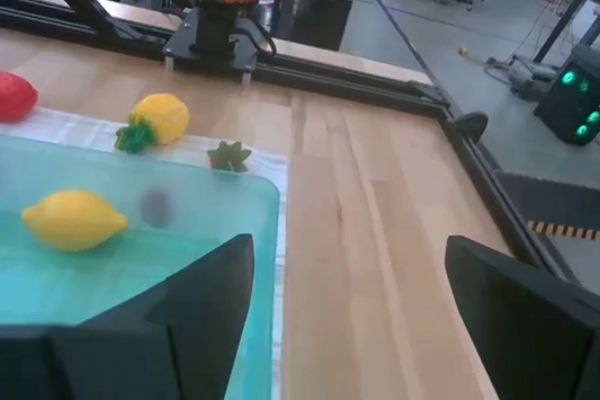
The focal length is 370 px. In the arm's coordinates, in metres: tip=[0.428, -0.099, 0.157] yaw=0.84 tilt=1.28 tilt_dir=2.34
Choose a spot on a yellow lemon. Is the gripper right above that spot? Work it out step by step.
Yellow lemon: pixel (73, 219)
Going straight down, the gripper lands: below the picture
Error right in the picture ~ -0.144 m
Error up in the picture ~ 0.107 m
Picture right, in the arm's axes = (cos(yaw), sin(yaw)) = (cos(0.84), sin(0.84)) = (0.667, 0.745)
Picture up, in the arm's axes = (-sin(yaw), cos(yaw)) = (-0.745, 0.667)
Move = error right * picture right + error up * picture up = -0.144 * (0.667, 0.745) + 0.107 * (-0.745, 0.667) = (-0.176, -0.036) m
Goal = tip + move = (0.428, -0.099) + (-0.176, -0.036) = (0.252, -0.135) m
Length of the move = sqrt((-0.176)**2 + (-0.036)**2) = 0.180 m
Lined up (within 0.02 m)? 0.180 >= 0.02, so no
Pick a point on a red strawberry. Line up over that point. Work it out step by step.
Red strawberry: pixel (1, 96)
Going straight down, the gripper lands: below the picture
Error right in the picture ~ -0.265 m
Error up in the picture ~ 0.230 m
Picture right, in the arm's axes = (cos(yaw), sin(yaw)) = (cos(0.84), sin(0.84)) = (0.667, 0.745)
Picture up, in the arm's axes = (-sin(yaw), cos(yaw)) = (-0.745, 0.667)
Move = error right * picture right + error up * picture up = -0.265 * (0.667, 0.745) + 0.230 * (-0.745, 0.667) = (-0.348, -0.044) m
Goal = tip + move = (0.428, -0.099) + (-0.348, -0.044) = (0.080, -0.143) m
Length of the move = sqrt((-0.348)**2 + (-0.044)**2) = 0.351 m
Lined up before the move (within 0.02 m)? 0.351 >= 0.02, so no
